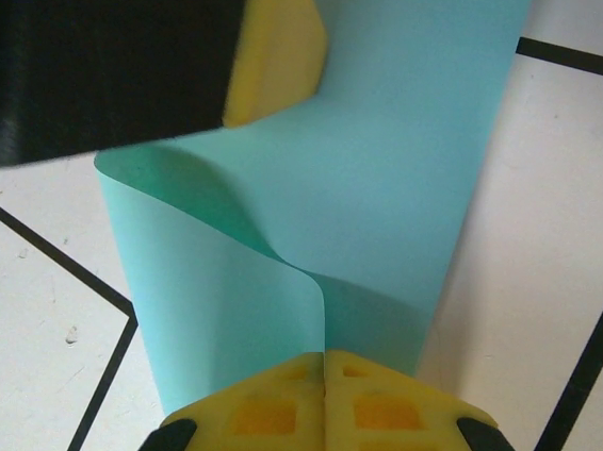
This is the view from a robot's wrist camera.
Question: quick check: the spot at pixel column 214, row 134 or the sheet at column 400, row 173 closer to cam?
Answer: The sheet at column 400, row 173.

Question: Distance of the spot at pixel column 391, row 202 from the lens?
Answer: Approximately 3.8 inches.

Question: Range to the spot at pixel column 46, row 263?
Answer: Approximately 5.3 inches.

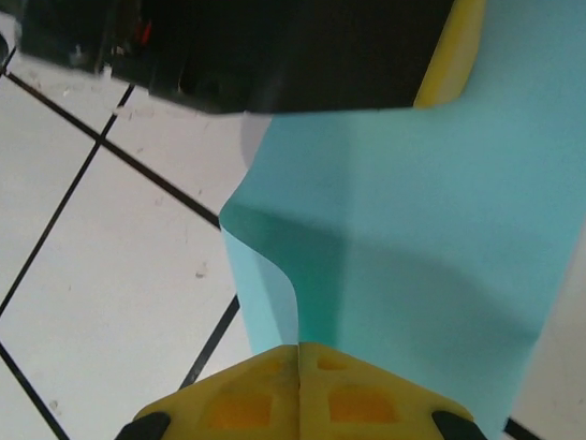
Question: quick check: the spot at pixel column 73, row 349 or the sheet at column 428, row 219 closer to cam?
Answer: The sheet at column 428, row 219.

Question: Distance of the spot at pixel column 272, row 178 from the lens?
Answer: Approximately 5.7 inches.

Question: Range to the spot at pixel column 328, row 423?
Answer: Approximately 2.4 inches.

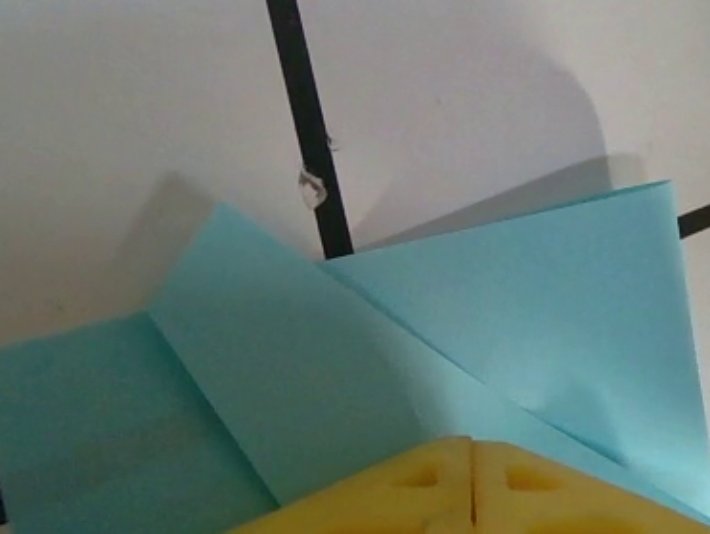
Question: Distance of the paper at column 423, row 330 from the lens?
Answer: Approximately 3.8 inches.

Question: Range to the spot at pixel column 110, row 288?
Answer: Approximately 3.1 inches.

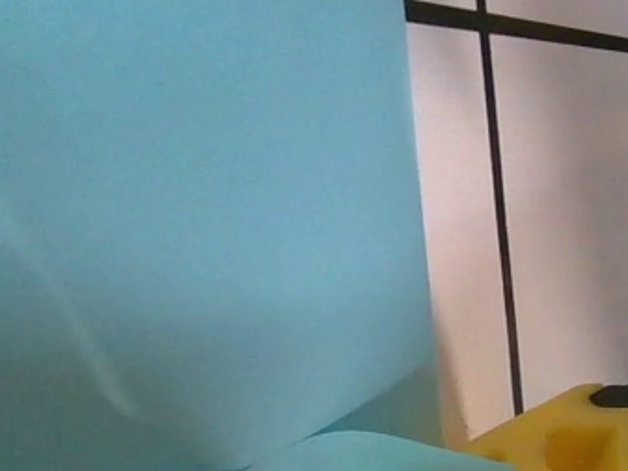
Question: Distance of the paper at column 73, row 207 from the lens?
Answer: Approximately 3.2 inches.

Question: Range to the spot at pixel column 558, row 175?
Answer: Approximately 6.7 inches.

